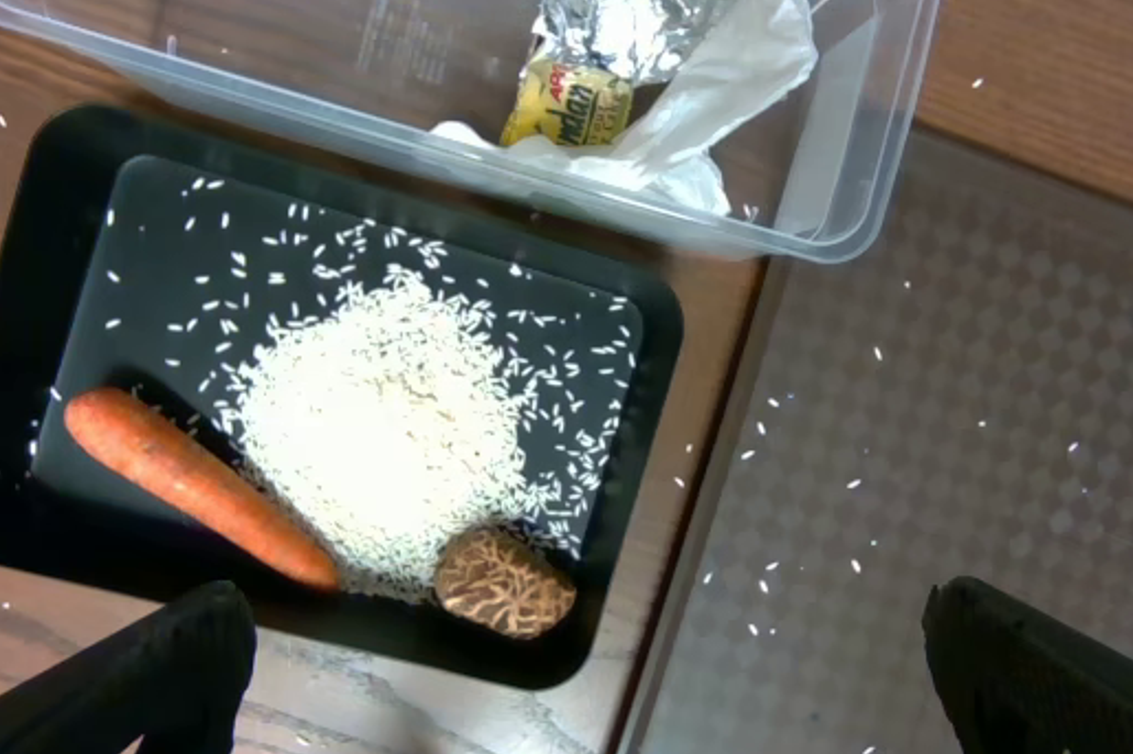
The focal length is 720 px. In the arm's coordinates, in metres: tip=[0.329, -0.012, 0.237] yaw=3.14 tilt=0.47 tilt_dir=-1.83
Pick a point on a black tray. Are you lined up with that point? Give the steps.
Black tray: at (51, 519)
Going straight down, the gripper lands at: (524, 434)
Offset right in the picture ~ -0.212 m
Offset up in the picture ~ -0.038 m
Picture right, in the arm's axes = (cos(yaw), sin(yaw)) = (cos(3.14), sin(3.14)) = (-1.000, 0.002)
Picture up, in the arm's axes = (-sin(yaw), cos(yaw)) = (-0.002, -1.000)
Move = offset right * picture right + offset up * picture up = -0.212 * (-1.000, 0.002) + (-0.038) * (-0.002, -1.000) = (0.212, 0.038) m
Target = tip + move = (0.329, -0.012) + (0.212, 0.038) = (0.541, 0.026) m
Length of the move = sqrt(0.212**2 + 0.038**2) = 0.215 m
Lined up (within 0.02 m)? 0.215 >= 0.02, so no
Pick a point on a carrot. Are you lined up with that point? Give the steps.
Carrot: at (119, 431)
Going straight down, the gripper lands at: (524, 434)
Offset right in the picture ~ -0.170 m
Offset up in the picture ~ 0.004 m
Picture right, in the arm's axes = (cos(yaw), sin(yaw)) = (cos(3.14), sin(3.14)) = (-1.000, 0.002)
Picture up, in the arm's axes = (-sin(yaw), cos(yaw)) = (-0.002, -1.000)
Move = offset right * picture right + offset up * picture up = -0.170 * (-1.000, 0.002) + 0.004 * (-0.002, -1.000) = (0.170, -0.004) m
Target = tip + move = (0.329, -0.012) + (0.170, -0.004) = (0.499, -0.016) m
Length of the move = sqrt(0.170**2 + (-0.004)**2) = 0.170 m
Lined up (within 0.02 m)? 0.170 >= 0.02, so no
